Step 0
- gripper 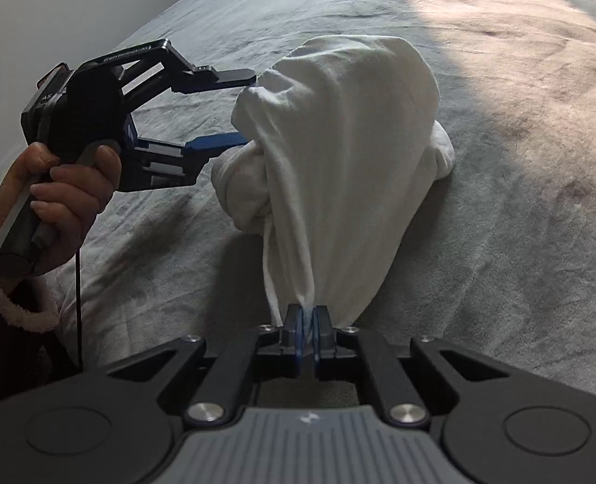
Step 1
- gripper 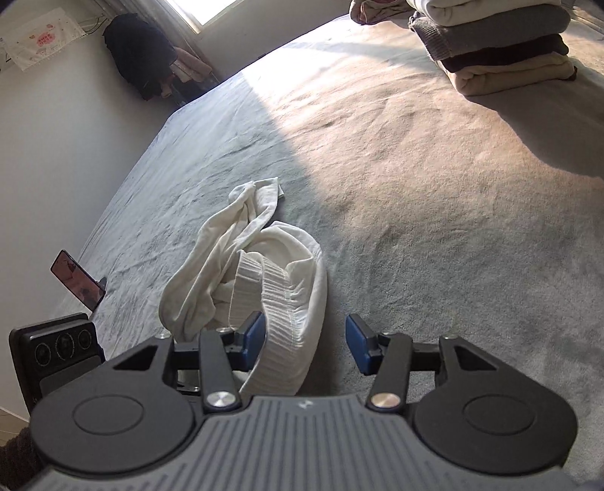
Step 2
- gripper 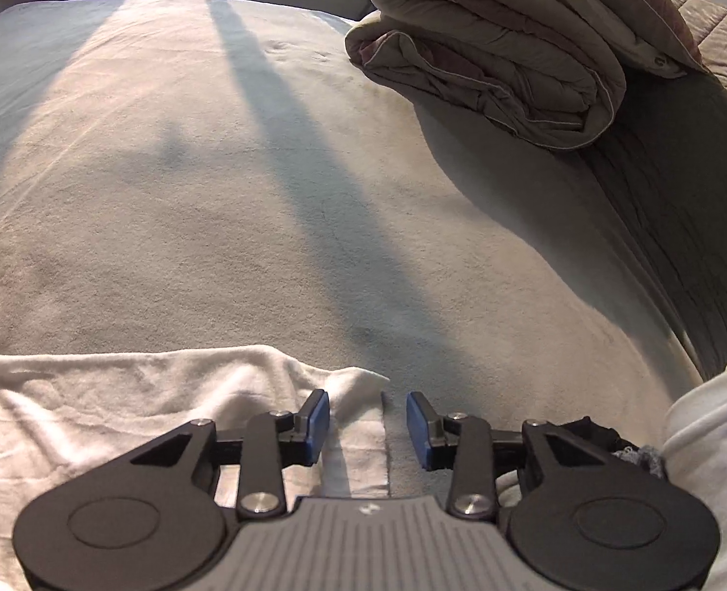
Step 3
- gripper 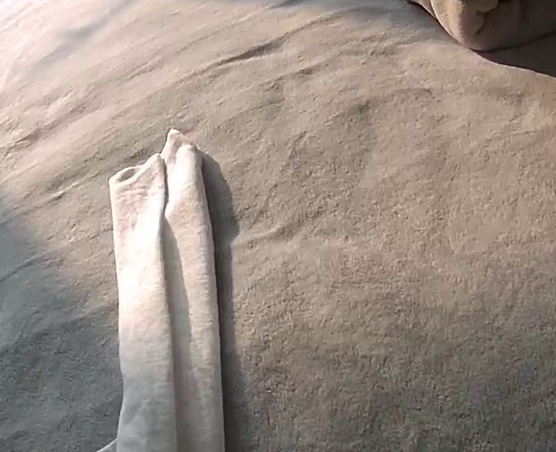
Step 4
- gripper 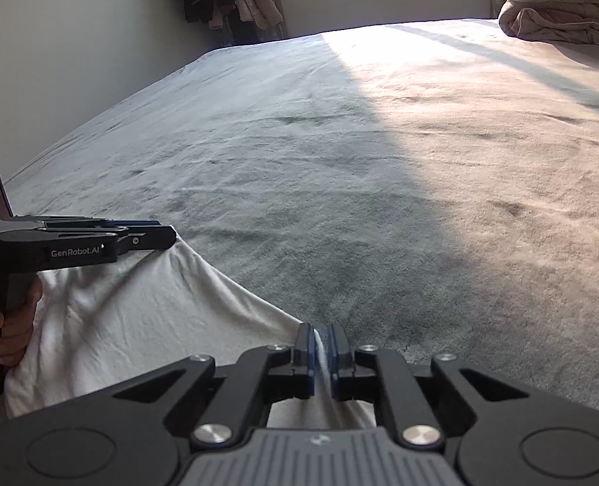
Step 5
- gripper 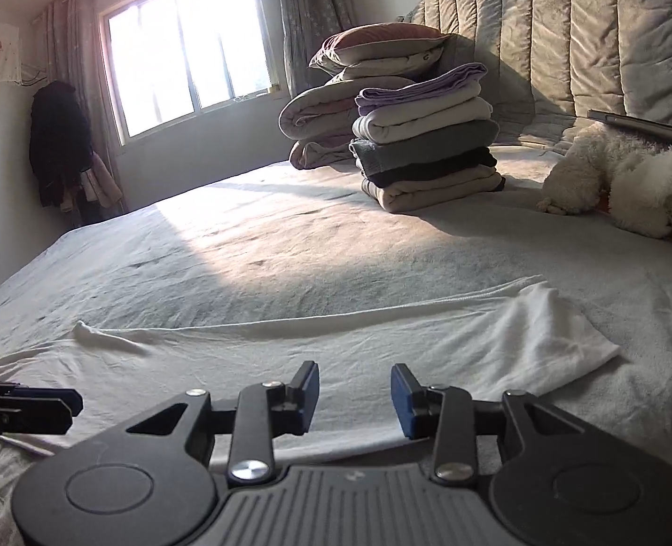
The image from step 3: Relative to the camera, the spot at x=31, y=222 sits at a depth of 14 in.
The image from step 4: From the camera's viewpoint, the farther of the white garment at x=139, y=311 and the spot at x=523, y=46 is the spot at x=523, y=46.
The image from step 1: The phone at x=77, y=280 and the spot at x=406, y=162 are 30 in apart.
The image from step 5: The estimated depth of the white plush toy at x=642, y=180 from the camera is 10 in.
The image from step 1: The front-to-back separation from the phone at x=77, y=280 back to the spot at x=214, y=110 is 18 in.
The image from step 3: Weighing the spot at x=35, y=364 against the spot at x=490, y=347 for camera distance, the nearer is the spot at x=490, y=347.
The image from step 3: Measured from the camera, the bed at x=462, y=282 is 8 in away.
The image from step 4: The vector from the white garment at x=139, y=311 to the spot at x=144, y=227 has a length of 3 in.
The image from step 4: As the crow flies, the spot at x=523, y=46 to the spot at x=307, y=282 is 30 in.
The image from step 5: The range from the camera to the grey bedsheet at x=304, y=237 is 19 in.
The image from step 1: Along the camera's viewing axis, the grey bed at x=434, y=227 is 8 in out.
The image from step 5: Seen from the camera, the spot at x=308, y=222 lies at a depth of 21 in.
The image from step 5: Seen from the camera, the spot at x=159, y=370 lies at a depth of 10 in.
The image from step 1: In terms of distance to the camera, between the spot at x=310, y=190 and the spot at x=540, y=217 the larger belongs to the spot at x=310, y=190.
